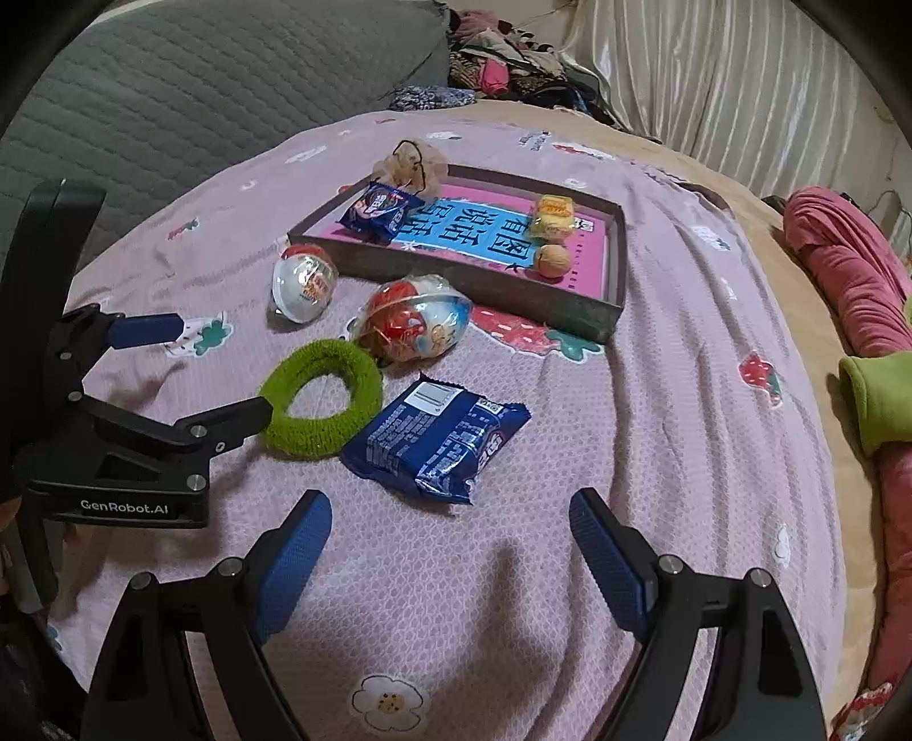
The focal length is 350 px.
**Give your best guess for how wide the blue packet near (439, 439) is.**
56 mm.

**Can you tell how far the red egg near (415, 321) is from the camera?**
191 mm.

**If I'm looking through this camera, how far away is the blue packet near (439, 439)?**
157 mm.

